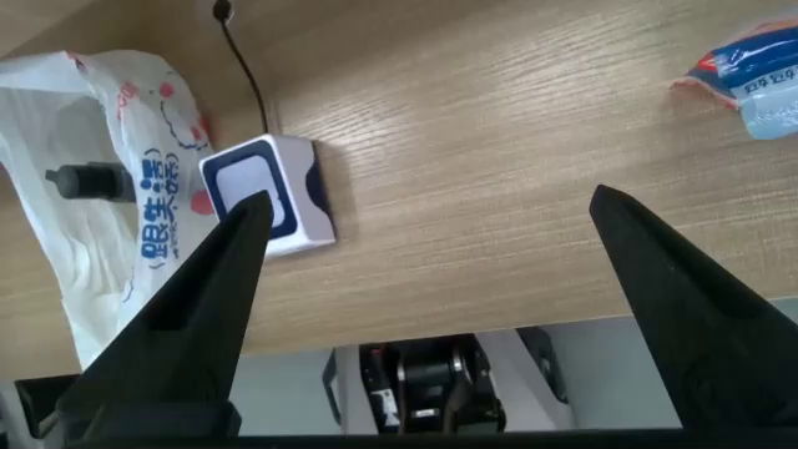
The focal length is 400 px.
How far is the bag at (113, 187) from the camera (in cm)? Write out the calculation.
Physical size: about 22.4 cm
Edge pixels: (30, 220), (210, 149)
Size in the image = sqrt((210 - 30)^2 + (220 - 149)^2) = 193 px
Depth = focal length * physical size / size in the image = 400 * 22.4 / 193 = 46.4 cm
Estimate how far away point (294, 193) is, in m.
0.371
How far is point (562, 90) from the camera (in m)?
0.331
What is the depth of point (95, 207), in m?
0.479
